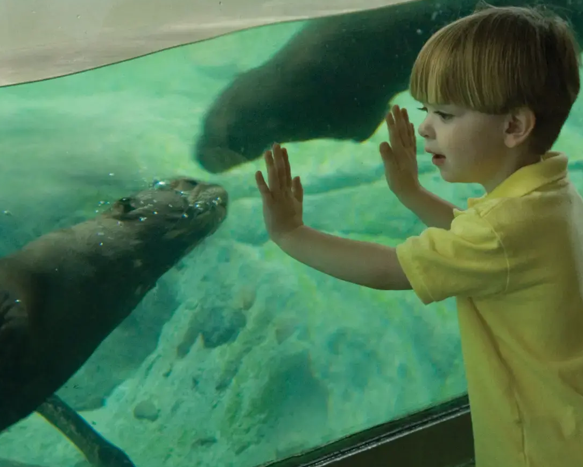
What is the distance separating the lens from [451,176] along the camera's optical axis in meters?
1.01

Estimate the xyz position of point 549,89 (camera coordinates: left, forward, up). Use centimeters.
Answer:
(-38, 94, 21)

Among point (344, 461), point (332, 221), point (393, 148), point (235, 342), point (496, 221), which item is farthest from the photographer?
point (332, 221)

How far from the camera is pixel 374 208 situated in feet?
7.44

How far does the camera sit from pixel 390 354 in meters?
2.12

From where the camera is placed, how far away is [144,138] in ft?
5.85

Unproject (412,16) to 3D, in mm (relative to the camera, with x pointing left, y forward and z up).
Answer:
(-373, 1995, 671)

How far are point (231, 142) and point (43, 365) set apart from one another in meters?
0.78

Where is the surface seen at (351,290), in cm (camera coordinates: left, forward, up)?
(-20, 214, -19)

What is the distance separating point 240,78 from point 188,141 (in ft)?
0.77

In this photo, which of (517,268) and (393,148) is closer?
(517,268)

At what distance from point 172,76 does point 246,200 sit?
1.41ft

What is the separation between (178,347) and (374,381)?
2.08 ft

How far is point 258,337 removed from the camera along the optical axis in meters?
1.92

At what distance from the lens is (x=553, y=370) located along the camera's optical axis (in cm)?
96

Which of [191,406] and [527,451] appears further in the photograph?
[191,406]

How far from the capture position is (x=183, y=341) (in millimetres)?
1818

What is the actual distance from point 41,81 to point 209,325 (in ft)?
2.61

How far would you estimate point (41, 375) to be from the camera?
158 cm

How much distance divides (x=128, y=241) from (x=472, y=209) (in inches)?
42.4

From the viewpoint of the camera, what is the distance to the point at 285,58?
1.86m

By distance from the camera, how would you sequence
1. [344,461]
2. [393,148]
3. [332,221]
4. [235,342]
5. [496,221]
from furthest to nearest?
[332,221]
[235,342]
[344,461]
[393,148]
[496,221]

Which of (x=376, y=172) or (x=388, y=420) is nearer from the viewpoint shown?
(x=388, y=420)
